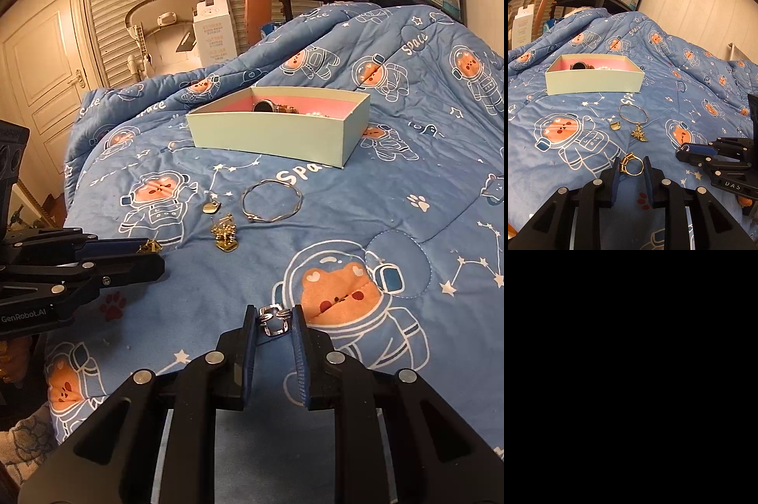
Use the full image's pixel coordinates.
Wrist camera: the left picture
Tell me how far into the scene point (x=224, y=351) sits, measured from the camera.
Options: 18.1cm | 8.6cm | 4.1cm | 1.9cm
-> 8.6cm
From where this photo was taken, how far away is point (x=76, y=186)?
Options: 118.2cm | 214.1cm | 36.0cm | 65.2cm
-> 36.0cm
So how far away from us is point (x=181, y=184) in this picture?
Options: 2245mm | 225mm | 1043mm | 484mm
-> 225mm
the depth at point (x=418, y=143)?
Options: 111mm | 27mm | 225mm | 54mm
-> 225mm
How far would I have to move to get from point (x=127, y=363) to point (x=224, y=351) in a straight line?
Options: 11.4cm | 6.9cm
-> 6.9cm
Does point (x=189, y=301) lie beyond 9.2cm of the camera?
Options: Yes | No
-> Yes
